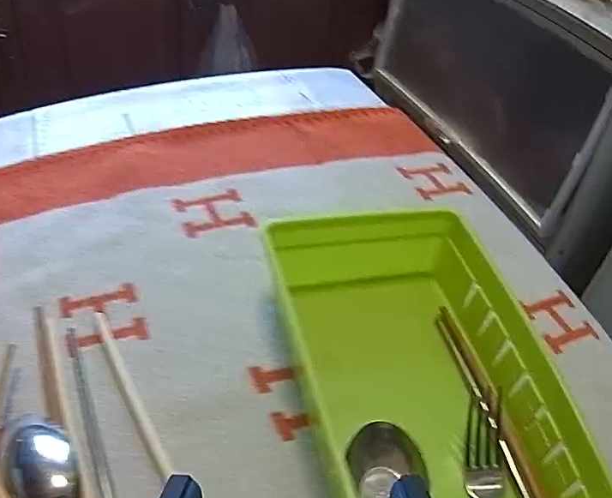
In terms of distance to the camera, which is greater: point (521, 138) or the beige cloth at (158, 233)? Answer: point (521, 138)
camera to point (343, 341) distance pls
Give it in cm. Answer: 27.8 cm
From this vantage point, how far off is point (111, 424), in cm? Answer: 22.9 cm
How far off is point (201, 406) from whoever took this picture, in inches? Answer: 9.5 in
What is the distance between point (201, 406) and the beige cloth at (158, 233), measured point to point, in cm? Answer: 13.0 cm
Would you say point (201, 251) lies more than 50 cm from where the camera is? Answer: nope
